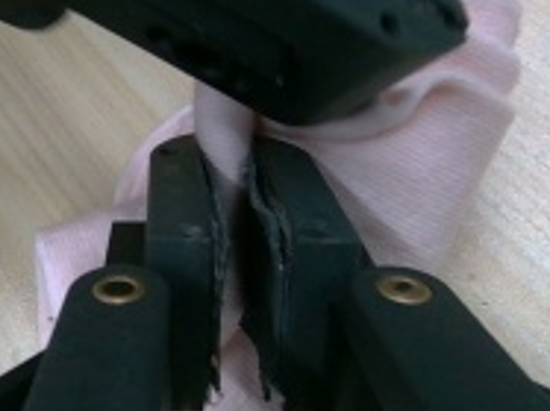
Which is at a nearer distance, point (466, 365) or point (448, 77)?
point (466, 365)

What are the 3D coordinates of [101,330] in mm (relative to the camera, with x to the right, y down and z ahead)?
(-19, 14, 68)

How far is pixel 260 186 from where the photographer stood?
95 mm

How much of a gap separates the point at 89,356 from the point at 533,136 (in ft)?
0.323

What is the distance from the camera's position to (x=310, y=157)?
9.9cm

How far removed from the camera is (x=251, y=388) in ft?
0.359

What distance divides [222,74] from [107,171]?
0.077 meters

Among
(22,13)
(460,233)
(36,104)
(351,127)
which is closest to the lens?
(22,13)

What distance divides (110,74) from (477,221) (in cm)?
8.5

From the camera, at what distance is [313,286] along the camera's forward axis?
82 millimetres

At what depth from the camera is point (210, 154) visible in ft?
0.327

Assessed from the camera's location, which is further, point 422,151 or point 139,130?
point 139,130

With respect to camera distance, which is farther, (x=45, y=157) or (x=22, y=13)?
(x=45, y=157)

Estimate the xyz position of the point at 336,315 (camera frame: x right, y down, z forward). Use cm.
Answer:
(0.7, 1.3, 8.3)

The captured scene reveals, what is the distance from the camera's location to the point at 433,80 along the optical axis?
3.76 inches

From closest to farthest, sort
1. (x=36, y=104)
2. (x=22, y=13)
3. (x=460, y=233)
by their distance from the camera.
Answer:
(x=22, y=13) < (x=460, y=233) < (x=36, y=104)

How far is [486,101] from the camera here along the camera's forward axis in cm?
9.9

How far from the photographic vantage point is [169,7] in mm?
60

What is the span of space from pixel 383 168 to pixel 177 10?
4.8cm

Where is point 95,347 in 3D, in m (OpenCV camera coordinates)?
(-0.019, 0.015, 0.066)

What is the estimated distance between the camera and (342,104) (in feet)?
0.232
